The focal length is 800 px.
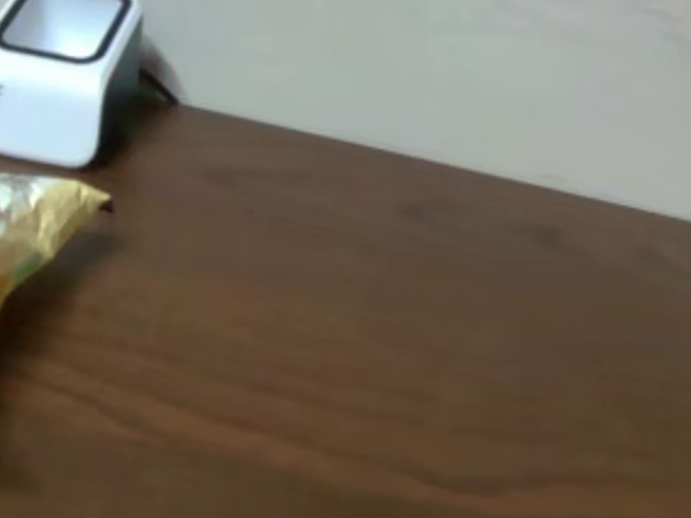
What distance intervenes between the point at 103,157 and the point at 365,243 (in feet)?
0.608

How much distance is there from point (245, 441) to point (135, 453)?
45 mm

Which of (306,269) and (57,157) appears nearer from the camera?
(306,269)

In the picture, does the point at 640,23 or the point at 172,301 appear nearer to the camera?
the point at 172,301

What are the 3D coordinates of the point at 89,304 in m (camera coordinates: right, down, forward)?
(-0.127, 0.022, 0.389)

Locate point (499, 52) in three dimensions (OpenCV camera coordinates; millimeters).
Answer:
(111, -150, 578)

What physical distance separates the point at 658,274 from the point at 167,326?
33.2 cm

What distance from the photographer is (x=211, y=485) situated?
1.016ft

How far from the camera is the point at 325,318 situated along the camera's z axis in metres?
0.418

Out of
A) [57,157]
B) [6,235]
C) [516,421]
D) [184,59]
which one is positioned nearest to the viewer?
[6,235]

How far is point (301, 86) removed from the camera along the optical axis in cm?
60.8

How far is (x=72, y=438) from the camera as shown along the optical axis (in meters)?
0.315

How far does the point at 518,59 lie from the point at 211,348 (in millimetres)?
333

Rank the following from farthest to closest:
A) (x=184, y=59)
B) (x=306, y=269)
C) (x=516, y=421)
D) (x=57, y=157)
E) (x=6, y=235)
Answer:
1. (x=184, y=59)
2. (x=57, y=157)
3. (x=306, y=269)
4. (x=516, y=421)
5. (x=6, y=235)

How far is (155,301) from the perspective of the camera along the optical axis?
15.83 inches

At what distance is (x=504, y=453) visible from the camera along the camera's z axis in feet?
1.176

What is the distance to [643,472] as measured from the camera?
0.366m

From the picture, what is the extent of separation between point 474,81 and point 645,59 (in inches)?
4.74

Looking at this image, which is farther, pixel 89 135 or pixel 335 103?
pixel 335 103

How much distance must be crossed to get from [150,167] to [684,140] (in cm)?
38.8

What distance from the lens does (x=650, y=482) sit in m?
0.360

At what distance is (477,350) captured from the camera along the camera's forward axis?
0.421 metres

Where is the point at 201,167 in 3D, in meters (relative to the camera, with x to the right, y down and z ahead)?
(-0.098, -0.062, 0.538)
